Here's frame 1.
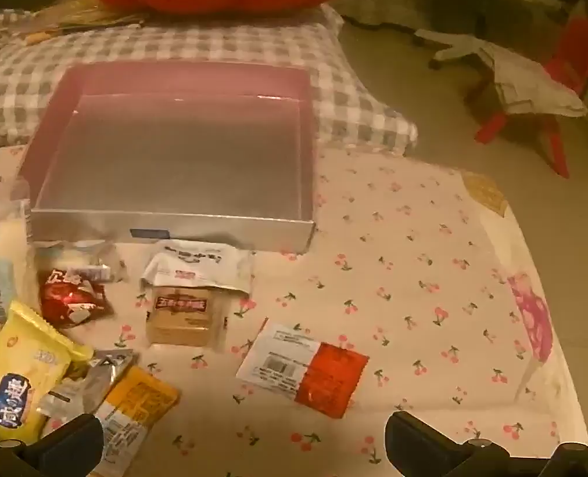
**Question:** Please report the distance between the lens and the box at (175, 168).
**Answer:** 382 mm

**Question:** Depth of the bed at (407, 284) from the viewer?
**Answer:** 344 mm

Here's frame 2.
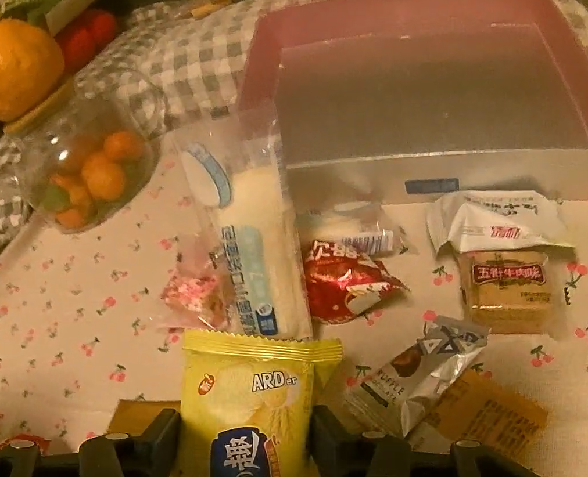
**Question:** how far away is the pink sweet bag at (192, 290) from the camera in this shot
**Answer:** 238 mm

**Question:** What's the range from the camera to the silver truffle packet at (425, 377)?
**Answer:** 159 mm

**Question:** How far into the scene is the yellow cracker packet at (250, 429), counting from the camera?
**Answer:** 121 mm

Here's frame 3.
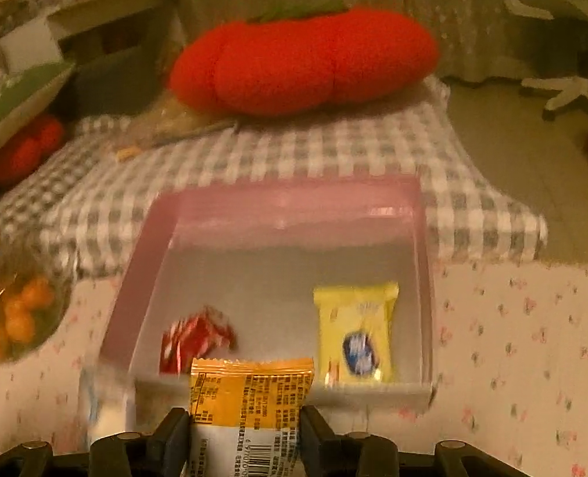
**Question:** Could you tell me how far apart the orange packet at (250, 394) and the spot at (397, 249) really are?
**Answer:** 262 mm

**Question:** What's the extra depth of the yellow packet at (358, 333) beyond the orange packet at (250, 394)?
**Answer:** 163 mm

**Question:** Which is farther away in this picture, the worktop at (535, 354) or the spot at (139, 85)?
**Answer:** the spot at (139, 85)

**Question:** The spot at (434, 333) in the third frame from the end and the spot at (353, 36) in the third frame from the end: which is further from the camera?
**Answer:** the spot at (353, 36) in the third frame from the end

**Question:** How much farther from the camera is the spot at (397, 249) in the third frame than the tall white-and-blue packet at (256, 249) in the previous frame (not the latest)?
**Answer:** 185 mm

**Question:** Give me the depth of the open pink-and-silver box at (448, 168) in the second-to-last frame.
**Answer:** 230 mm

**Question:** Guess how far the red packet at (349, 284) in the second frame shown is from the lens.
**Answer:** 198 mm

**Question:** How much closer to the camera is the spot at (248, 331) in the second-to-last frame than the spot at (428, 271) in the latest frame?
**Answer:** 112 mm

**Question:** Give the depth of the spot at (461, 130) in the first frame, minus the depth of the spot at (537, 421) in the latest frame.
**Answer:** 1040 mm

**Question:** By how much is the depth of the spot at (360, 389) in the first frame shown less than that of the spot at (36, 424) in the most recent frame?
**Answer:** 44 mm

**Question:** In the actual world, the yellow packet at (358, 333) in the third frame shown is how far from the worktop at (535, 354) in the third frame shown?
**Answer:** 146 mm

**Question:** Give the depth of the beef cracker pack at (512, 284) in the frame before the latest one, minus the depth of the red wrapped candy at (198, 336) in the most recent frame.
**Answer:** -138 mm

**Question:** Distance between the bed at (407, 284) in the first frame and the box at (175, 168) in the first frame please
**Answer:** 226 mm

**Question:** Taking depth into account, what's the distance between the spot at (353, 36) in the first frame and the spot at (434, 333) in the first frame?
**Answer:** 1812 mm

